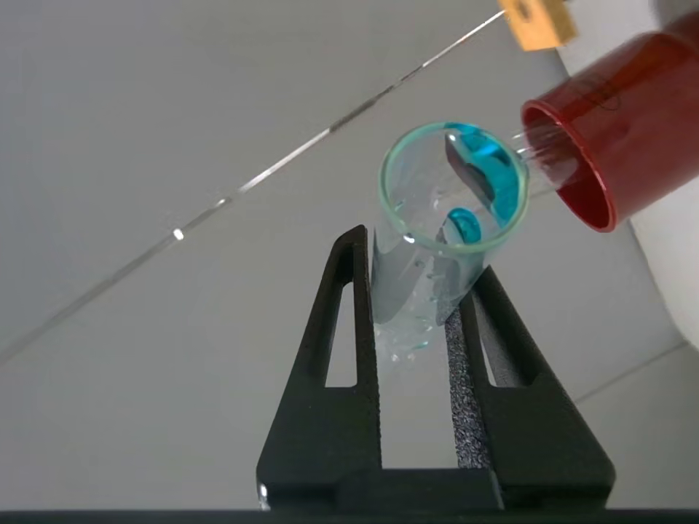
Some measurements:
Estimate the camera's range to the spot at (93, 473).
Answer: 55.2 centimeters
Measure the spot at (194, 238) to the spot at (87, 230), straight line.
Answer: 9.5 centimeters
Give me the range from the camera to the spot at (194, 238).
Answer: 44.6 centimeters
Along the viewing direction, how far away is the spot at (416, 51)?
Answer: 38.9 centimeters
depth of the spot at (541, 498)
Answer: 6.5 centimeters
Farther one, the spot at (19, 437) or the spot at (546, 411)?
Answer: The spot at (19, 437)
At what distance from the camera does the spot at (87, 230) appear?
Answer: 43.4 centimeters
